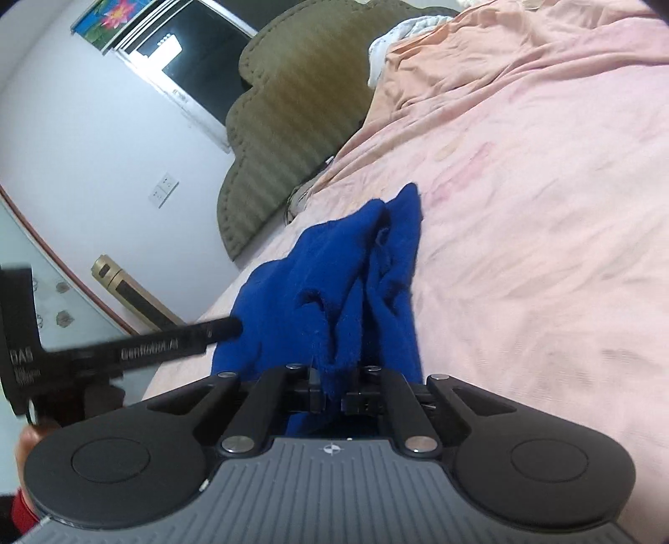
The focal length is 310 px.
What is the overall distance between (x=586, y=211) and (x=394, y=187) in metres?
0.251

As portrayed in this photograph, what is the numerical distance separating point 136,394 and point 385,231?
1.529 m

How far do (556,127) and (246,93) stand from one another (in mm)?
1536

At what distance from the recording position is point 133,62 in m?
1.164

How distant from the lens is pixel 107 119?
121.6 centimetres

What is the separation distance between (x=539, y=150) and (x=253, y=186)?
1.444 meters

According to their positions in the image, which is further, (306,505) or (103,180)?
(103,180)

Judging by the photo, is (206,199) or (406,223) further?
(206,199)

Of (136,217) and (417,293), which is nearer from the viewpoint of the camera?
(417,293)

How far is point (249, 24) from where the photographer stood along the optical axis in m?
1.251

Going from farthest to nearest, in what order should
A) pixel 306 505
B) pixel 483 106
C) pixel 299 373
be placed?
pixel 483 106 > pixel 299 373 > pixel 306 505

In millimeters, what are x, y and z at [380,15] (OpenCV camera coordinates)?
(292, -1535, 1297)

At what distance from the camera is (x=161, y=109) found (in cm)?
128.8

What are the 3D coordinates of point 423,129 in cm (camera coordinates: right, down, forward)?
(13.3, -21.6, 39.6)

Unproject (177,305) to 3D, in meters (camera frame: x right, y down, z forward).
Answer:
(-0.845, 0.140, 1.575)

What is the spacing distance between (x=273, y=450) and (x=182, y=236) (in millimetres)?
1645

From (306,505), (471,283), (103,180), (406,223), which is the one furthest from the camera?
(103,180)

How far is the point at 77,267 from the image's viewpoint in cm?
138.4

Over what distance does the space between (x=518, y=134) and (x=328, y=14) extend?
171.8 cm

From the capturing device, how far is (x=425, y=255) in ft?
0.694

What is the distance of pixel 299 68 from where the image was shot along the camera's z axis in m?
1.326

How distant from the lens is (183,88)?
1.314 metres

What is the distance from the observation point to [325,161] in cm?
148.5
